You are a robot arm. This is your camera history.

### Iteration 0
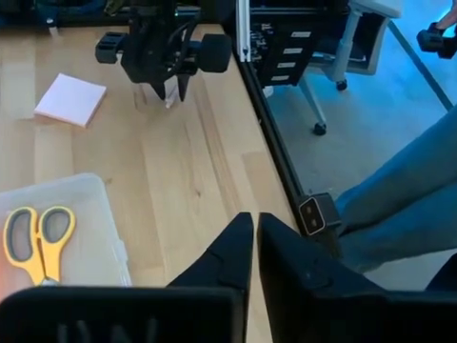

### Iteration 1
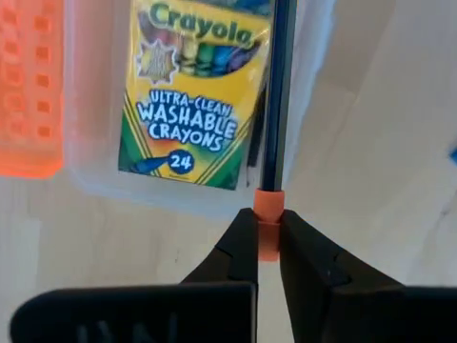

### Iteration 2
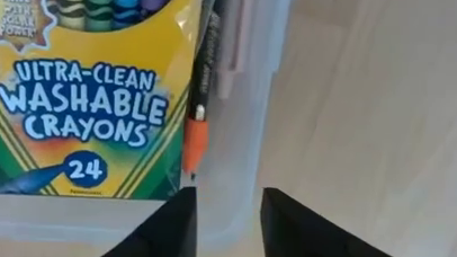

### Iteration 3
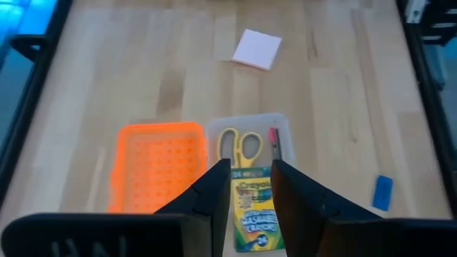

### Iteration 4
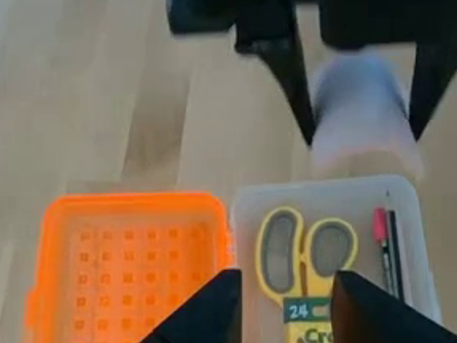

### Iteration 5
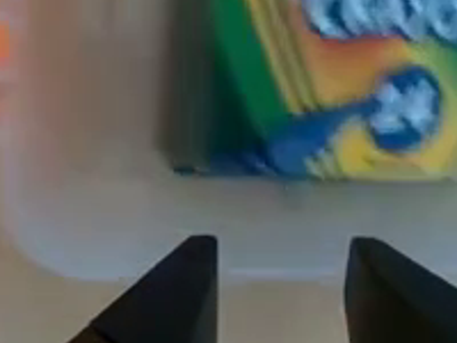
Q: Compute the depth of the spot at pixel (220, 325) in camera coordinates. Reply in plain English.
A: The scene depth at the spot at pixel (220, 325) is 16.3 cm.
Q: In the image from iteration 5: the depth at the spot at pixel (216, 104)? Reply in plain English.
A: The estimated depth of the spot at pixel (216, 104) from the camera is 12.2 cm.
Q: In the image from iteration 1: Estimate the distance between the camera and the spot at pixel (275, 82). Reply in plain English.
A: The estimated depth of the spot at pixel (275, 82) from the camera is 9.9 cm.
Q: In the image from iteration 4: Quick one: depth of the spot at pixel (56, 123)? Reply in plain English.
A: The distance from the camera to the spot at pixel (56, 123) is 46.5 cm.
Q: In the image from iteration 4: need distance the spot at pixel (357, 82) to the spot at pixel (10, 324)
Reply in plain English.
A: As the crow flies, the spot at pixel (357, 82) to the spot at pixel (10, 324) is 31.2 cm.
